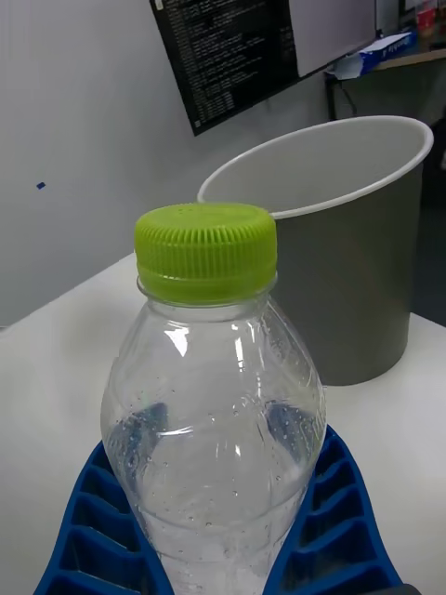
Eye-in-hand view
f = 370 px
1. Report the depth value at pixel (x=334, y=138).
402 millimetres
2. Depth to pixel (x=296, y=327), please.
359 millimetres
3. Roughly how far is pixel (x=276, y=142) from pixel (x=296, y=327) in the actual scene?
214 millimetres
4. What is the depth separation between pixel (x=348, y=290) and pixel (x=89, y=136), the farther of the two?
1221 millimetres
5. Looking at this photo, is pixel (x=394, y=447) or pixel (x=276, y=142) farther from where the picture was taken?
pixel (x=276, y=142)
